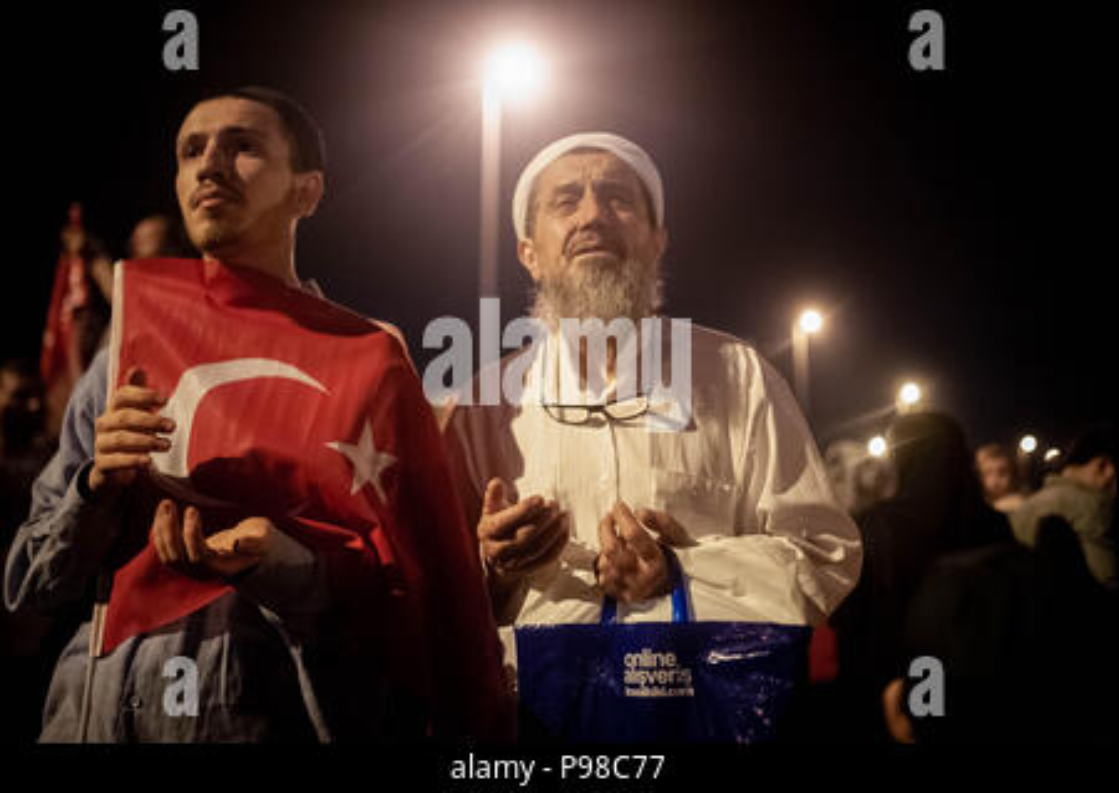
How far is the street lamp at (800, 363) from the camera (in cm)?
249.4
